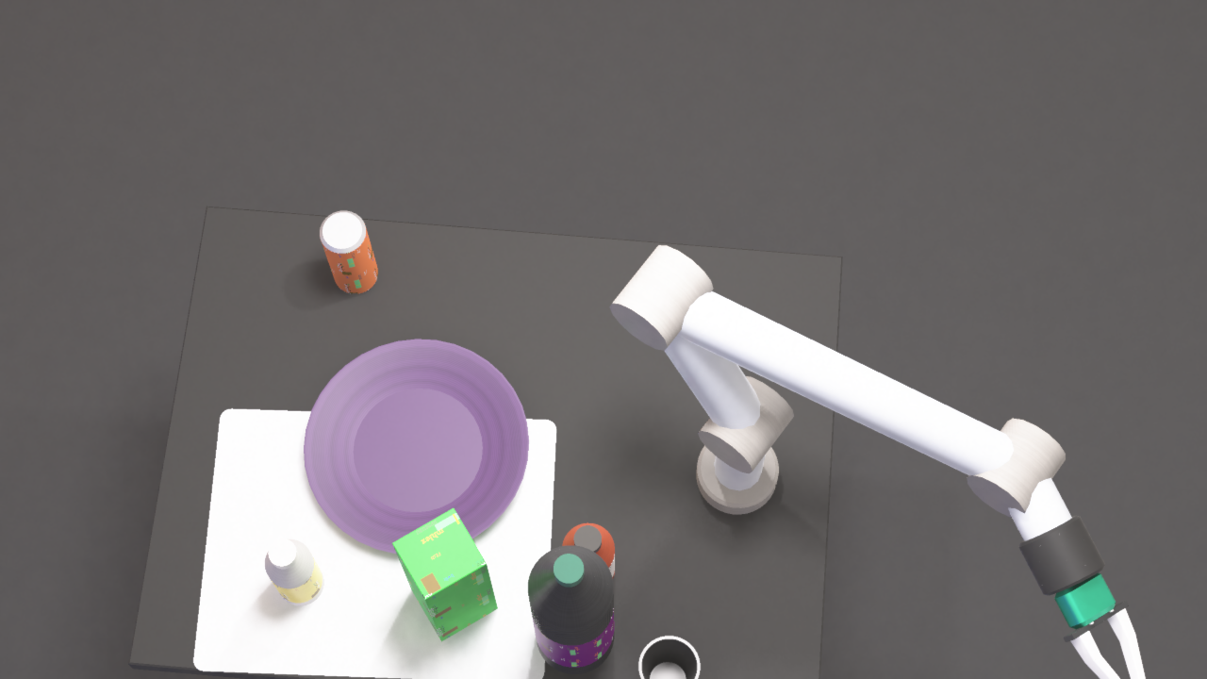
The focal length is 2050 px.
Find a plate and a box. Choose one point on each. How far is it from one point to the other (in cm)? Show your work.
Plate: pixel (415, 441), depth: about 238.8 cm
Box: pixel (447, 574), depth: about 212.4 cm
Offset across the image: about 13.7 cm
Depth offset = 238.8 - 212.4 = 26.4 cm
Total distance = sqrt(offset across the image^2 + depth offset^2) = sqrt(13.7^2 + 26.4^2) = 29.7 cm
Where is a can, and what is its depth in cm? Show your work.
Position in the image: (349, 252)
Opposite edges: (327, 259), (370, 245)
Span in the image = sqrt((370 - 327)^2 + (259 - 245)^2) = 45 px
Real span: about 5.2 cm
Distance = focal length * real span / span in the image = 2050 * 5.2 / 45 = 236.9 cm
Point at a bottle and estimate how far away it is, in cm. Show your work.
Position in the image: (572, 608)
Opposite edges: (531, 609), (613, 609)
Span in the image = 613 - 531 = 82 px
Real span: about 8.3 cm
Distance = focal length * real span / span in the image = 2050 * 8.3 / 82 = 207.5 cm
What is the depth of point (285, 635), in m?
2.314
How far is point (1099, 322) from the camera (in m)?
3.308
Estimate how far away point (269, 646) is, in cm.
231.0
